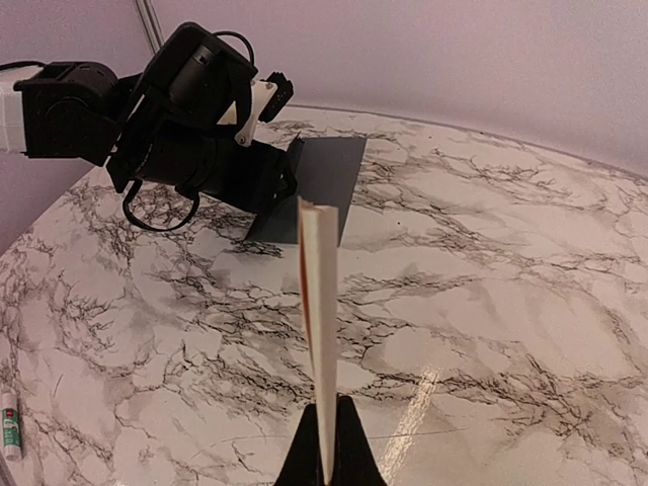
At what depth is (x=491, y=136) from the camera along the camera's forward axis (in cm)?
46.2

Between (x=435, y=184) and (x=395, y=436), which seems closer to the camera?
(x=395, y=436)

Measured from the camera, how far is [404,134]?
495 millimetres

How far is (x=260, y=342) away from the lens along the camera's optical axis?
0.970 feet

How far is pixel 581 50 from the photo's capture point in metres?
0.33

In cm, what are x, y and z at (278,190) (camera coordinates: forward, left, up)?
(37.8, 4.0, 5.4)

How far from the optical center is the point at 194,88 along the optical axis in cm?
21.7

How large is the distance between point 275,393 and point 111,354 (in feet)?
0.61

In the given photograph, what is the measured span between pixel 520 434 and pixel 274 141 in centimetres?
50.5

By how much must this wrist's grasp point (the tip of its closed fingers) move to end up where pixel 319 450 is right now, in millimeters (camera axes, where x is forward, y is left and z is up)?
(-22, 0, 3)

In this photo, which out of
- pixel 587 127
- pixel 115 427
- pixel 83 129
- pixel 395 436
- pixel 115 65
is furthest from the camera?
pixel 115 65

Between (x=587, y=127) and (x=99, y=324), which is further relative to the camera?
(x=587, y=127)

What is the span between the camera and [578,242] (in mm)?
303

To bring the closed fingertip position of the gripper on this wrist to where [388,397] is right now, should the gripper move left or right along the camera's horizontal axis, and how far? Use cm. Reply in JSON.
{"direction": "right", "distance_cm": 5.4}

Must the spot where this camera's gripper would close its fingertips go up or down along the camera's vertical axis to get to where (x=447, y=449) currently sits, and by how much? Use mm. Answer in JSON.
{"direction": "down", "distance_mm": 96}

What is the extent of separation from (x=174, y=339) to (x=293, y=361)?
123 mm

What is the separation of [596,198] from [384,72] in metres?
0.38

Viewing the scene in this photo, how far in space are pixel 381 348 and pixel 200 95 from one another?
0.24m

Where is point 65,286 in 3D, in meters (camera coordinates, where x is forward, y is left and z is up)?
(0.393, 0.344, -0.063)

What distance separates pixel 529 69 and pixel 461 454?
0.48 meters

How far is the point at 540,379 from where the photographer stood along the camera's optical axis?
0.22 meters

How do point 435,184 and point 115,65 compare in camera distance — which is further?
point 115,65

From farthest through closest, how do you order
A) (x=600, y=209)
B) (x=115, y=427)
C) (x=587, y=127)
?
(x=587, y=127) > (x=600, y=209) > (x=115, y=427)

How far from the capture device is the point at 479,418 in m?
0.21

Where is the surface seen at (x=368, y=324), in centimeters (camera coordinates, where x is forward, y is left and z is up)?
(29.2, -4.5, -7.2)

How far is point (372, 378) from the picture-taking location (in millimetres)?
257

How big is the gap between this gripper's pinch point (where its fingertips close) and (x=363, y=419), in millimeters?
166
